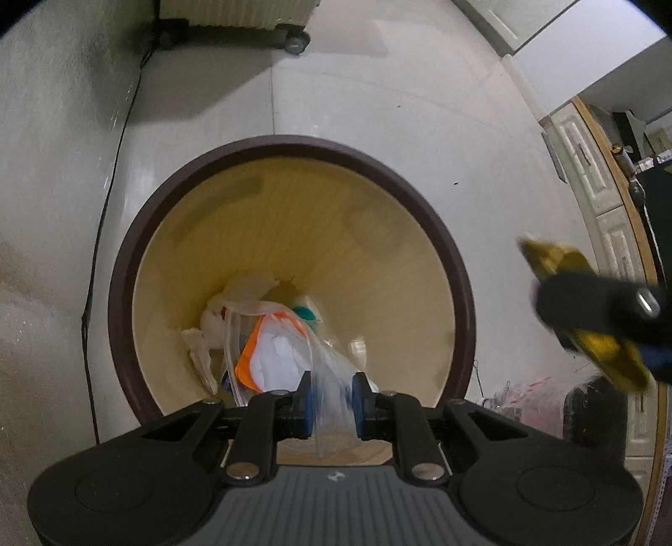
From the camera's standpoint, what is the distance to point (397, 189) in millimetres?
233

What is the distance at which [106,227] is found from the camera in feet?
1.199

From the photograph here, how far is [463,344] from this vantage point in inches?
8.93

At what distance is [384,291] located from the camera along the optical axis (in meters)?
0.309

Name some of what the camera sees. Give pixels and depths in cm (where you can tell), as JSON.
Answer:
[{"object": "bin", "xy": [455, 269], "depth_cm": 23.6}, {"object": "clear plastic bag", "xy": [293, 357]}]

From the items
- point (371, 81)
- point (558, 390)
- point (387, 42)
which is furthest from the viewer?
point (387, 42)

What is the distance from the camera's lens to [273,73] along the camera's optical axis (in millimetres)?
533

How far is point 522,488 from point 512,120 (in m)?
1.286

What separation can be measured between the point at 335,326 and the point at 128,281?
0.302 metres

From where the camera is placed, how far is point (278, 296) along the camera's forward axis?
435 millimetres

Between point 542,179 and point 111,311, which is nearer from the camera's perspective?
point 111,311

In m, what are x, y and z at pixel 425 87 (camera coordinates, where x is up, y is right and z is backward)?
(0.632, 0.258, -0.714)

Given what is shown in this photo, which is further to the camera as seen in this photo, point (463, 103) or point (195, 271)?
point (463, 103)

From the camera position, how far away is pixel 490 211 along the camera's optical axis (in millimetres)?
678

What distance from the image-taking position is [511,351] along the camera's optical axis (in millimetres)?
612

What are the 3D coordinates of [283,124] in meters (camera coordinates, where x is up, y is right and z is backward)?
(0.345, -0.098, -0.514)

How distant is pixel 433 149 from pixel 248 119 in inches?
16.67

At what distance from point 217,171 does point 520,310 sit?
2.293 ft
